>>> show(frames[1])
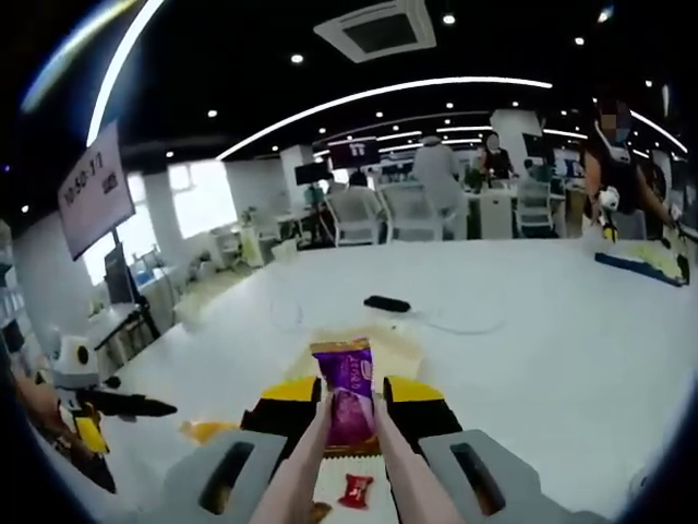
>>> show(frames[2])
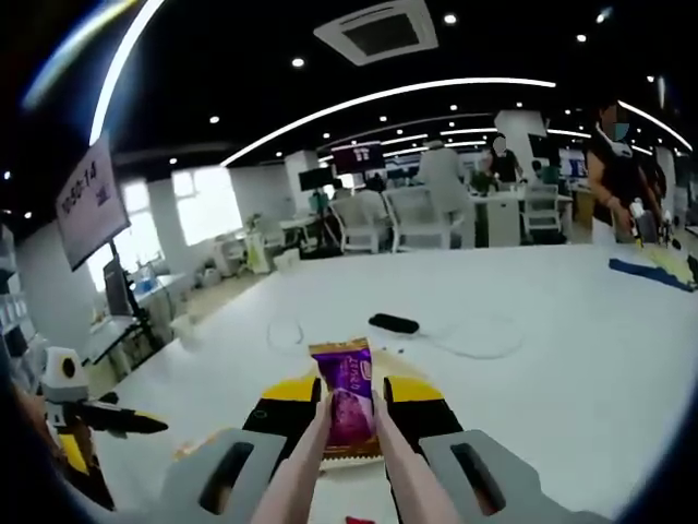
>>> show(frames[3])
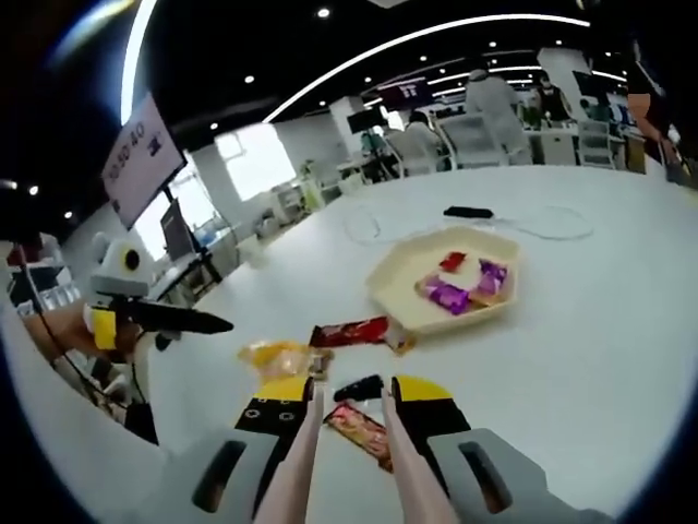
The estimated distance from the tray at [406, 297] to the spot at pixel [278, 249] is 0.54 metres.
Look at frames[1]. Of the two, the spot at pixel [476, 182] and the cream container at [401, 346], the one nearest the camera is the cream container at [401, 346].
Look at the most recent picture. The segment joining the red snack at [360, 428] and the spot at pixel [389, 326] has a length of 0.13 metres.
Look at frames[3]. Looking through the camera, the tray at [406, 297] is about 0.30 metres away.
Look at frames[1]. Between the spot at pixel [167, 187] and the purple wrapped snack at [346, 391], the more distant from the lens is the spot at pixel [167, 187].
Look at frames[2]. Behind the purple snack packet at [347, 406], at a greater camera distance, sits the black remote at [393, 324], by 0.37 metres.
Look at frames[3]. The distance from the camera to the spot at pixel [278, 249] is 0.72 metres.
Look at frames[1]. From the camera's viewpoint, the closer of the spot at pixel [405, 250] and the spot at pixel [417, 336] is the spot at pixel [417, 336].
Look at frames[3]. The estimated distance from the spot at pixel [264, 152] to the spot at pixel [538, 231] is 5.56 metres.
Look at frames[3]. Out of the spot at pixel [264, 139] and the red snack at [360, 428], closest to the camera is the red snack at [360, 428].
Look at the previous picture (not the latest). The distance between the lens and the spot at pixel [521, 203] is 2.03 metres.
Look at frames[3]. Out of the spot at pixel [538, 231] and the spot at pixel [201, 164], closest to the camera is the spot at pixel [538, 231].
